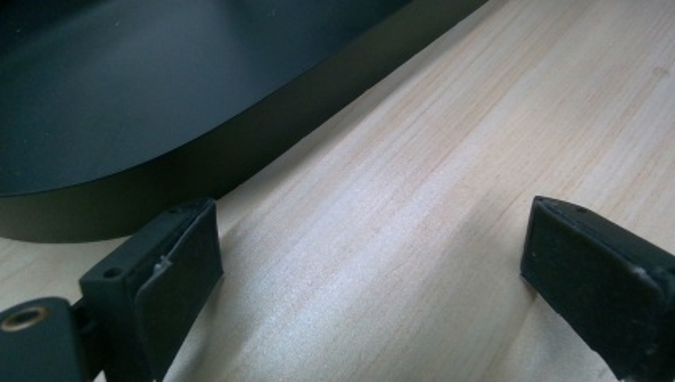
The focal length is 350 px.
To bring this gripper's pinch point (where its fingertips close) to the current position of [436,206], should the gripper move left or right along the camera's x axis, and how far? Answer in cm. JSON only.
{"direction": "right", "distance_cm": 2.3}

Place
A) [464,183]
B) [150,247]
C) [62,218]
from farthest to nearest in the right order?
1. [464,183]
2. [62,218]
3. [150,247]

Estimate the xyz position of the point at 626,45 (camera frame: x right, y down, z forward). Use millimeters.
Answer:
(121, -61, 144)

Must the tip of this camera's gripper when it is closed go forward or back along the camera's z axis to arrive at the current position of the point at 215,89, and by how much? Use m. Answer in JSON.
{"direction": "forward", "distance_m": 0.021}

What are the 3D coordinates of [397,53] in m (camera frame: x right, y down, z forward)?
(0.023, -0.053, 0.132)

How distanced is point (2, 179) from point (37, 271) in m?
0.040

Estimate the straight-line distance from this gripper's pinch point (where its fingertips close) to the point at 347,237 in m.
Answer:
0.011

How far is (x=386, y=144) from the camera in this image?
0.408ft

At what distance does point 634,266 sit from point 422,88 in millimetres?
95

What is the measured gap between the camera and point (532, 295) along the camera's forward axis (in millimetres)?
100

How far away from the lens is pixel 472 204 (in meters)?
0.113

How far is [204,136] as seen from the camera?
0.299ft

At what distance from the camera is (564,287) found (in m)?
0.075

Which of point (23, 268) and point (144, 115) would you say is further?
point (144, 115)

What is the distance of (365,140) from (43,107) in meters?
0.125

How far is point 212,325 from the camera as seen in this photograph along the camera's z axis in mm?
98

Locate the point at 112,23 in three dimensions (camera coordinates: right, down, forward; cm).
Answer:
(-10.2, -7.6, 15.5)

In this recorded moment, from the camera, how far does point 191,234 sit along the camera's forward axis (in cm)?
7.5

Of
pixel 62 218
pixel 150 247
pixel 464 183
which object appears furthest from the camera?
pixel 464 183

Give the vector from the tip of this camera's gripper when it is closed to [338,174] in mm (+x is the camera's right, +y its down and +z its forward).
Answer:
(-9, -13, 6)

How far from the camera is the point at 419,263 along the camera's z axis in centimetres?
10.5

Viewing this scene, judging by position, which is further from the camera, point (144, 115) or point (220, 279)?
point (144, 115)

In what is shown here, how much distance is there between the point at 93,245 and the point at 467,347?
0.358ft

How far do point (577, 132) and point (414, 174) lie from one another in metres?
0.062

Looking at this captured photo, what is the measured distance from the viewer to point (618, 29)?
0.149 meters

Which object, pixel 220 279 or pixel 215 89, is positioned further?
pixel 215 89

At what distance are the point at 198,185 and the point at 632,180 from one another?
0.456 ft
